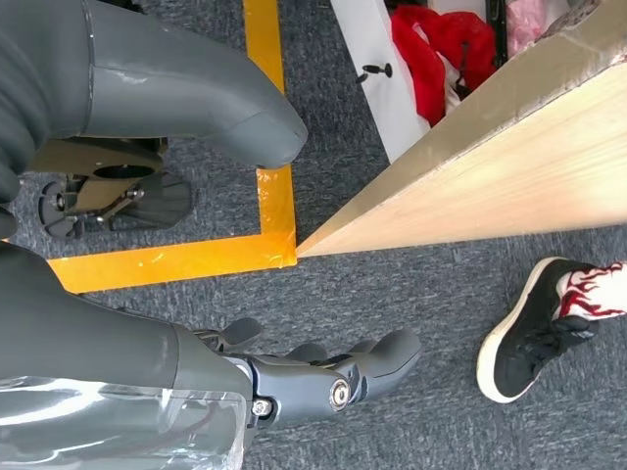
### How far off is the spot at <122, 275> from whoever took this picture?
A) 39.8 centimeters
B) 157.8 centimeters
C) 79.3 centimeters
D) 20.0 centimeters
C

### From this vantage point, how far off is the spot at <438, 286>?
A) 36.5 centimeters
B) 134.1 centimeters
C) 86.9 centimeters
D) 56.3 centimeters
C

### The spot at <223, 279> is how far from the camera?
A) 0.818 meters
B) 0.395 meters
A

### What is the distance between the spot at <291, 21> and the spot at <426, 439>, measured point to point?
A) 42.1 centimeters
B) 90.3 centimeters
B

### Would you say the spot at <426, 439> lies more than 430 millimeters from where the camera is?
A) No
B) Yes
B

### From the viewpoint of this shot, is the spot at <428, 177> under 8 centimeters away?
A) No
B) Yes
A

